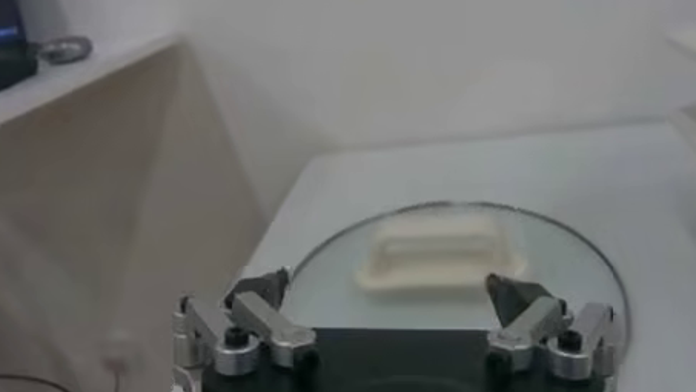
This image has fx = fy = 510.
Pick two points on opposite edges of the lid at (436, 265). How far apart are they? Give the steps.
True span ~ 28.0 cm
Edges: (300, 265), (612, 267)
Apparent span = sqrt((612 - 300)**2 + (267 - 265)**2) = 312 px
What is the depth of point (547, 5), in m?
0.621
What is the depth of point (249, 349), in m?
0.149
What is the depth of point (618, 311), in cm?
37.4
